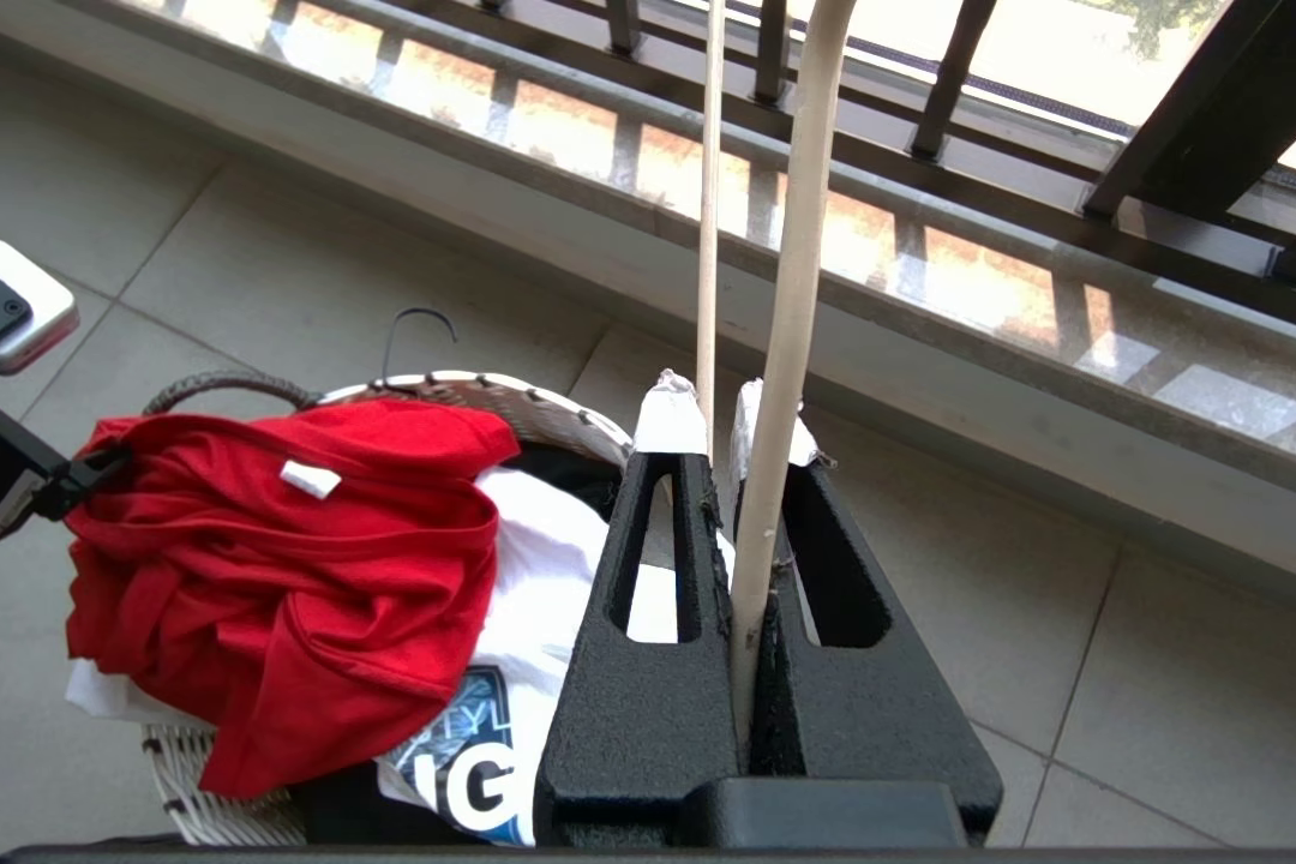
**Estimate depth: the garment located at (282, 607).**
Approximately 0.425 m.

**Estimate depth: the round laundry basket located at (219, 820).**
Approximately 0.466 m.

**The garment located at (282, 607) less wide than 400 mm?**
Yes.

